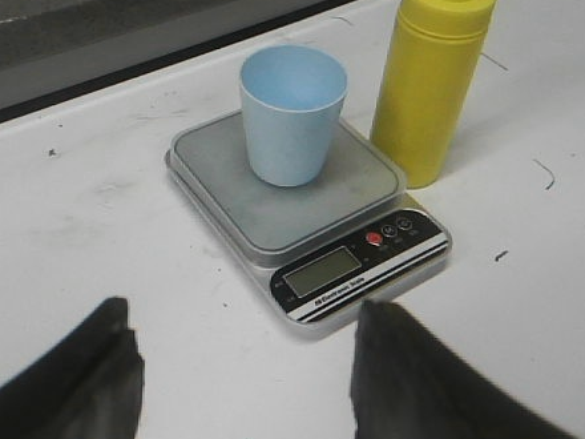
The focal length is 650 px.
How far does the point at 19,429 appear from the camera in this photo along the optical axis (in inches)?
2.91

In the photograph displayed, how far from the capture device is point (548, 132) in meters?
0.61

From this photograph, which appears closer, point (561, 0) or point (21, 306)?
point (21, 306)

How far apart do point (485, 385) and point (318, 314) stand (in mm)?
341

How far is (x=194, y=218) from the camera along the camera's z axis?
1.662 feet

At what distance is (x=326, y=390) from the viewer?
1.366ft

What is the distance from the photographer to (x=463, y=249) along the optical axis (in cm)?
50.6

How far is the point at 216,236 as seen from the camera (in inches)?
19.50

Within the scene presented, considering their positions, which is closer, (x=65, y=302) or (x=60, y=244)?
(x=65, y=302)

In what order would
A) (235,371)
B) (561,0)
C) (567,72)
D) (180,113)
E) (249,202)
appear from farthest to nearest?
(561,0), (567,72), (180,113), (249,202), (235,371)

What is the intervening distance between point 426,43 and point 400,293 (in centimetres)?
17.3

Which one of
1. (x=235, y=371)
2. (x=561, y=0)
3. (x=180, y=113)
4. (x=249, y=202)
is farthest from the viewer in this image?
(x=561, y=0)

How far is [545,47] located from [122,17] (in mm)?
440

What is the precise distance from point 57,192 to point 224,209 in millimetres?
150

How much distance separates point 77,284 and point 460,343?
26.7 cm

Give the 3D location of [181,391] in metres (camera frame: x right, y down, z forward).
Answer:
(-0.070, 0.107, 0.409)

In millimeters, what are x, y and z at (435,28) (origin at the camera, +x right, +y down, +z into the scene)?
(94, -126, 434)

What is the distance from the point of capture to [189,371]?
0.42 m

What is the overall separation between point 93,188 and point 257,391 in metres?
0.22

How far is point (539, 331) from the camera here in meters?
0.46

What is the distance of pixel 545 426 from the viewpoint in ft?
0.26

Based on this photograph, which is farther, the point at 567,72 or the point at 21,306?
the point at 567,72

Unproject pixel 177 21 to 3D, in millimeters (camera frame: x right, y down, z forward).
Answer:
(-110, -190, 616)
